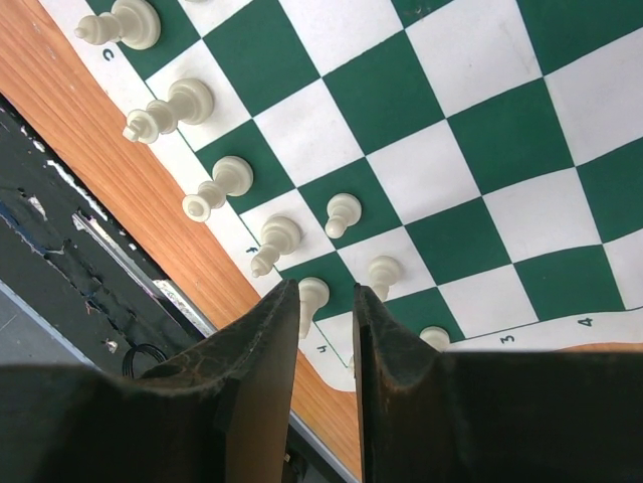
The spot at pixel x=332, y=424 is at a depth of 0.294 m.
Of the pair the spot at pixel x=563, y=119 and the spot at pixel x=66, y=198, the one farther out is the spot at pixel x=66, y=198.
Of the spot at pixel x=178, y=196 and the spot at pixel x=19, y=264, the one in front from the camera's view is the spot at pixel x=178, y=196.
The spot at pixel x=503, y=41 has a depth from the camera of 0.148 m.
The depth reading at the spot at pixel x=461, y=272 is 0.202 m.
